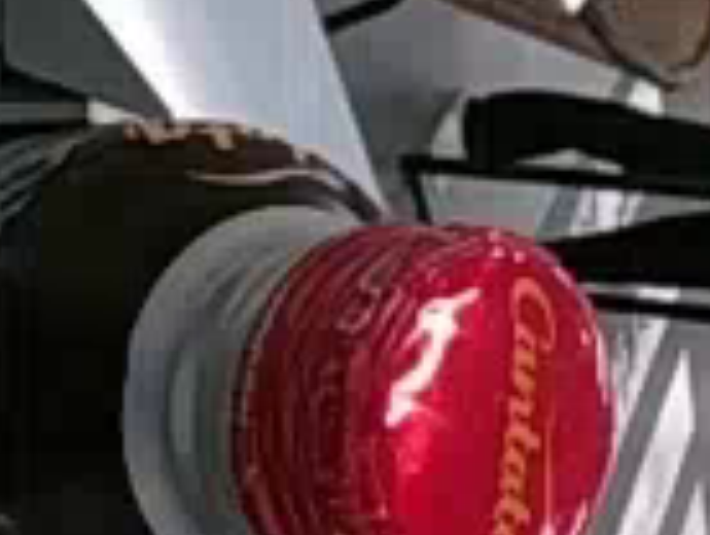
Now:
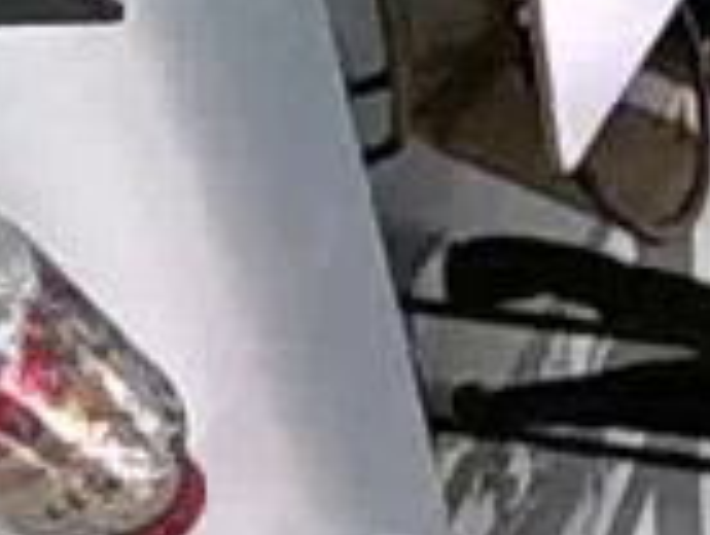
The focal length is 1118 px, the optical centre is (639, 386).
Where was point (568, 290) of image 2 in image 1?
[593, 145]
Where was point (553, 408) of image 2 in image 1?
[581, 265]
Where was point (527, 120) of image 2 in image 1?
out of view
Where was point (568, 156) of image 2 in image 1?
out of view
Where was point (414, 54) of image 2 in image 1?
out of view
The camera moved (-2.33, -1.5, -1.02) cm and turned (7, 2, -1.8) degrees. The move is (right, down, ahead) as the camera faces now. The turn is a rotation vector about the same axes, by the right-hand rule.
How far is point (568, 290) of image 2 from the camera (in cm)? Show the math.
In image 1: (593, 145)
Lens distortion: small
Corrected for the turn = (593, 145) rotated by (-7, -2, 1.8) degrees = (560, 283)
Disparity in x = 560 - 568 = -8 px, too small to triangulate
Depth ≈ 233.6 cm
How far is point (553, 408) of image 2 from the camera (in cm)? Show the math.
In image 1: (581, 265)
Lens distortion: small
Corrected for the turn = (581, 265) rotated by (-7, -2, 1.8) degrees = (544, 400)
Disparity in x = 544 - 553 = -9 px, too small to triangulate
Depth ≈ 249.1 cm
